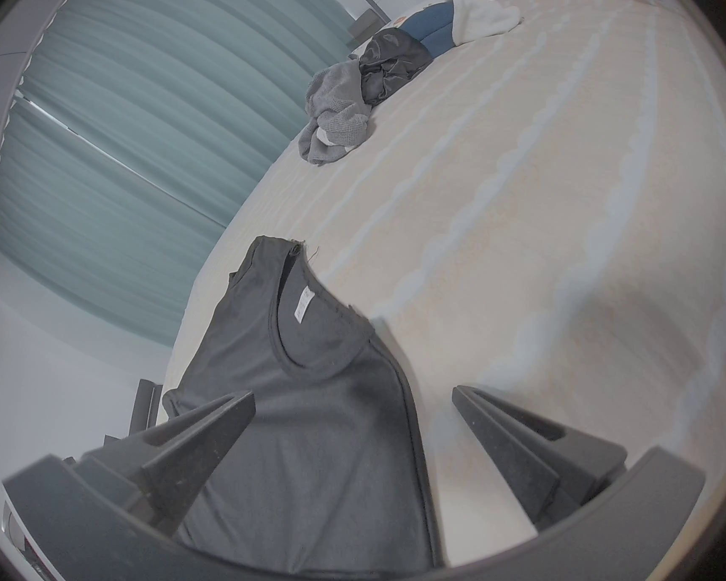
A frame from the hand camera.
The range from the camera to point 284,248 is 0.270 m.
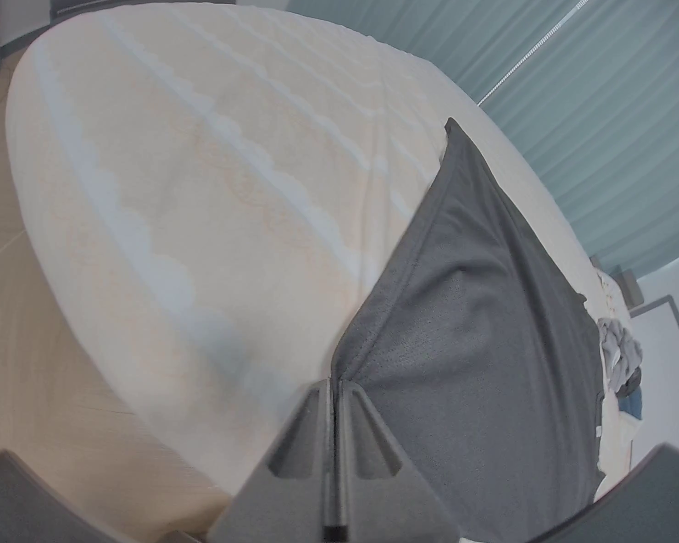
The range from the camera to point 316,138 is 0.153 m.
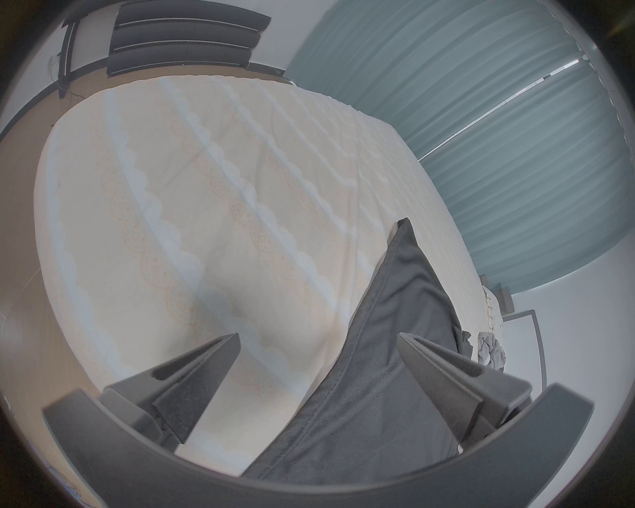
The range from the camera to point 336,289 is 0.164 m.
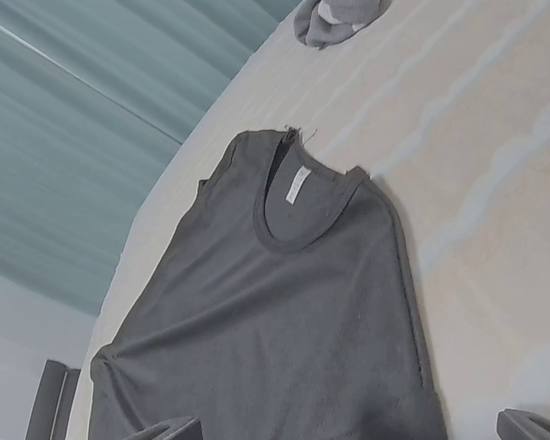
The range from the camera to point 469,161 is 0.146 m.
